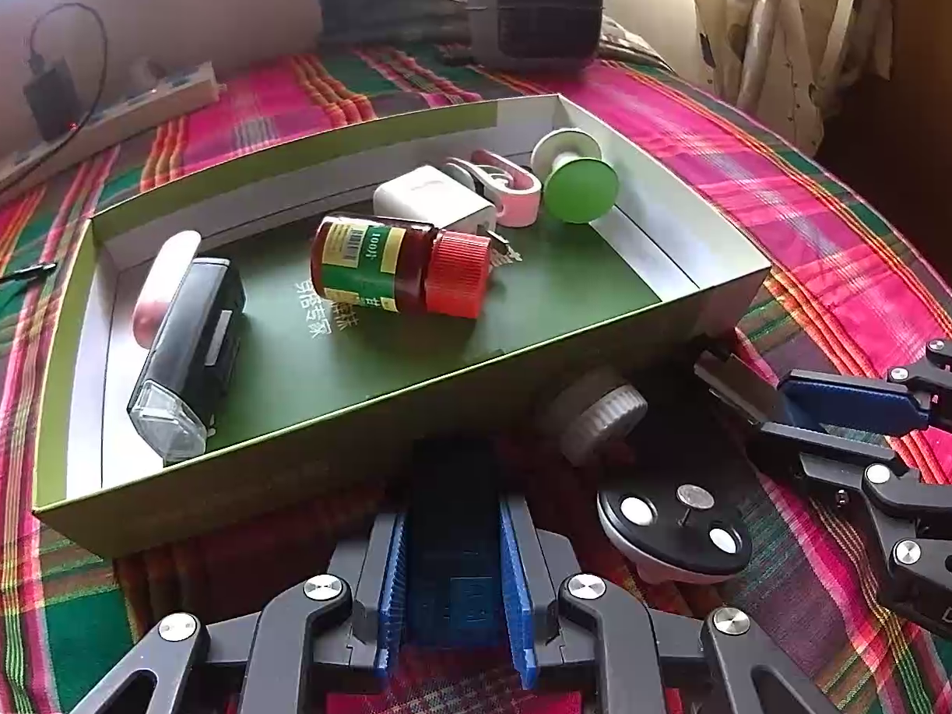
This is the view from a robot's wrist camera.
**Question:** Which direction, right or left, would a robot push the power strip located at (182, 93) to get it to the box located at (333, 392)?
**Answer:** Right

**Question:** Relative to the power strip, tell me if the bottle is right or left in the image.
**Answer:** Right

**Question:** Is the bottle too big across to fit between gripper fingers set to 10 millimetres? (Y/N)
**Answer:** Y

**Question:** Answer farther or closer: relative to the camera, which way must the bottle move to reach the power strip?
**Answer:** Farther

**Question:** Would you say the box located at (333, 392) is closer to the viewer than the power strip, or farther from the viewer?
**Answer:** Closer

**Question:** Is the power strip down or up from the box located at (333, 392), going by the image?
**Answer:** Up

